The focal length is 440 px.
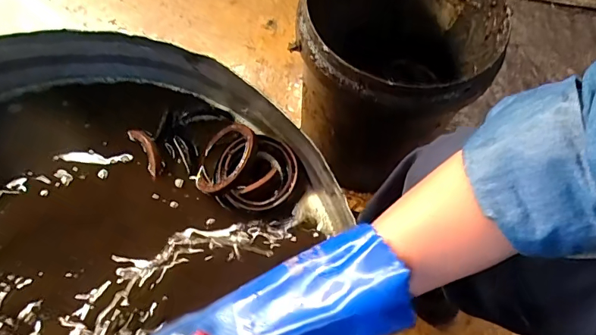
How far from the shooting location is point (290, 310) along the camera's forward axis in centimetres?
29.3

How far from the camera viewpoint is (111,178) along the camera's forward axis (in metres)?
0.502

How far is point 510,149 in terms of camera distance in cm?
28.3

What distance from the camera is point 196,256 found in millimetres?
463

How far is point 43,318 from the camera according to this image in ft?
1.435

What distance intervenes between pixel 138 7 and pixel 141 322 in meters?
0.833

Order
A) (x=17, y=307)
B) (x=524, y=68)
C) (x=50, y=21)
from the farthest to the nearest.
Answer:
(x=50, y=21) → (x=524, y=68) → (x=17, y=307)

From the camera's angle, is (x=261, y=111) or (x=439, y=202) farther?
(x=261, y=111)

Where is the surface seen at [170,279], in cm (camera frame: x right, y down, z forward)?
(-12.9, 11.4, 45.3)

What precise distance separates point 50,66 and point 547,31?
3.119ft

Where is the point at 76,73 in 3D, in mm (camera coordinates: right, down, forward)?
(-276, -118, 554)

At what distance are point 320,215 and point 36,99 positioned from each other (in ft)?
1.236

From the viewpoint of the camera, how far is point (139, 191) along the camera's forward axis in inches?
19.64

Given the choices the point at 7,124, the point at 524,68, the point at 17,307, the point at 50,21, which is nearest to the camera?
the point at 17,307

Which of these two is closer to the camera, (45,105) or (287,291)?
(287,291)

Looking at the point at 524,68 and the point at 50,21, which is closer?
the point at 524,68

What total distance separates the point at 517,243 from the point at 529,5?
829 mm

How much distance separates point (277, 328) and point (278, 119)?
0.247m

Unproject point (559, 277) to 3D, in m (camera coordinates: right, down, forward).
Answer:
(0.208, 0.087, 0.352)

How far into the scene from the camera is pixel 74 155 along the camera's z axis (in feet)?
1.665

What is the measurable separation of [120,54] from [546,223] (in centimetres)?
47.2

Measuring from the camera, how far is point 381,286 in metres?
0.282

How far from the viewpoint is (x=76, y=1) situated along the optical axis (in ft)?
3.435
